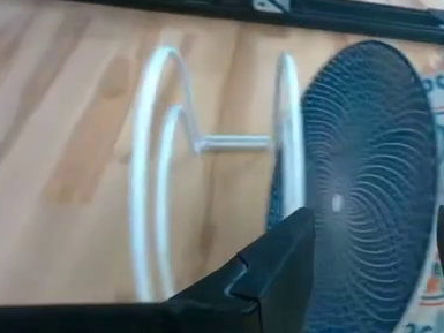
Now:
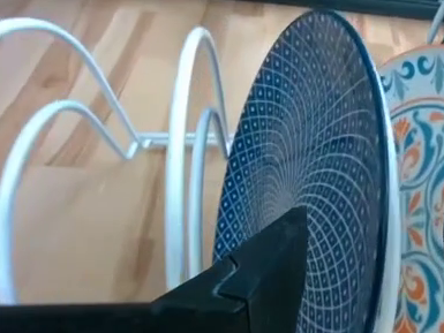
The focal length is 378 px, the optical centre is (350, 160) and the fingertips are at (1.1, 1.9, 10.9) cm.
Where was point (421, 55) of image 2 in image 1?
[439, 74]
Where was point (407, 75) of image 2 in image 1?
[428, 89]
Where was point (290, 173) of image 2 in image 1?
[340, 165]
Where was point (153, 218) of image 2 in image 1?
[213, 205]
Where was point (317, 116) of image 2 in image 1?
[365, 121]
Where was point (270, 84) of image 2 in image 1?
[320, 95]
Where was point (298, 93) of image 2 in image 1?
[347, 103]
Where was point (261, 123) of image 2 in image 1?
[311, 126]
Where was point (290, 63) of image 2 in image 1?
[340, 79]
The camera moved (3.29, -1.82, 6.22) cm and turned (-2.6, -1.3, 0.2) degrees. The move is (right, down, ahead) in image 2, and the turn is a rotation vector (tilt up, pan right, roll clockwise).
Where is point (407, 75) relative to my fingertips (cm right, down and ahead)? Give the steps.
Same point in image 1: (428, 89)
Lens distortion: small
With the camera's turn undone = (428, 89) rotated by (2.6, 1.3, -0.2) degrees = (438, 70)
Disparity in x = 438 - 407 = 31 px
Pixels from centre = 438 - 350 = 88 px
Depth = (focal length × move right - pixels from centre × move ahead) / disparity = (378 × 3.29 - 88 × 6.22) / 31 = (1243.62 - 547.36) / 31 = 696.26 / 31 = 22.5 cm
Right of the camera = (x - centre x) × depth / focal length = (407 - 350) × 22.5 / 378 = 3.4 cm
Down from the camera = (y - centre y) × depth / focal length = (75 - 160) × 22.5 / 378 = -5.1 cm
Offset = (right, down, depth) - fingertips = (3.4, -5.1, 22.5) - (1.1, 1.9, 10.9) = (2.3, -7.0, 11.6) cm
Between the fingers? no
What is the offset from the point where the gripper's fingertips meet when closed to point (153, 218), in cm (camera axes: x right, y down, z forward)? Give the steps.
Same point in image 1: (213, 205)
Lens distortion: small
With the camera's turn undone = (213, 205) rotated by (2.6, 1.3, -0.2) degrees = (223, 188)
Disparity in x = 223 - 153 = 70 px
Pixels from centre = 223 - 350 = -127 px
Depth = (focal length × move right - pixels from centre × move ahead) / disparity = (378 × 3.29 - (-127) × 6.22) / 70 = (1243.62 - (-789.94)) / 70 = 2033.56 / 70 = 29.1 cm
Right of the camera = (x - centre x) × depth / focal length = (153 - 350) × 29.1 / 378 = -15.2 cm
Down from the camera = (y - centre y) × depth / focal length = (218 - 160) × 29.1 / 378 = 4.5 cm
Offset = (right, down, depth) - fingertips = (-15.2, 4.5, 29.1) - (1.1, 1.9, 10.9) = (-16.3, 2.6, 18.2) cm
Between the fingers? no
